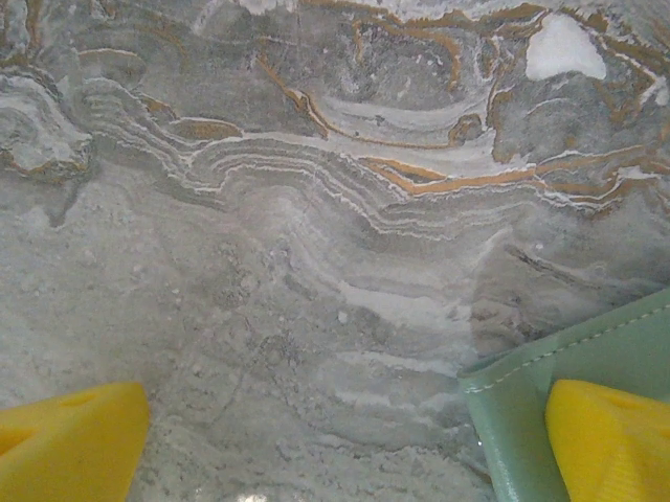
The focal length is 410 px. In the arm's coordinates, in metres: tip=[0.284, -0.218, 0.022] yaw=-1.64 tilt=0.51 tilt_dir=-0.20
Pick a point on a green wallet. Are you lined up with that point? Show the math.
Green wallet: pixel (618, 349)
Going straight down, the gripper lands at: (343, 395)
Error right in the image ≈ 0.064 m
Error up in the image ≈ 0.012 m
Image right, in the arm's axes = (cos(yaw), sin(yaw)) = (cos(-1.64), sin(-1.64)) = (-0.069, -0.998)
Image up, in the arm's axes = (-sin(yaw), cos(yaw)) = (0.998, -0.069)
Move = error right × image right + error up × image up = 0.064 × (-0.069, -0.998) + 0.012 × (0.998, -0.069) = (0.008, -0.065) m
Goal = tip + move = (0.284, -0.218) + (0.008, -0.065) = (0.292, -0.283) m
Distance to move = √(0.008² + (-0.065)²) = 0.065 m
Lined up (within 0.02 m)? 0.065 ≥ 0.02, so no
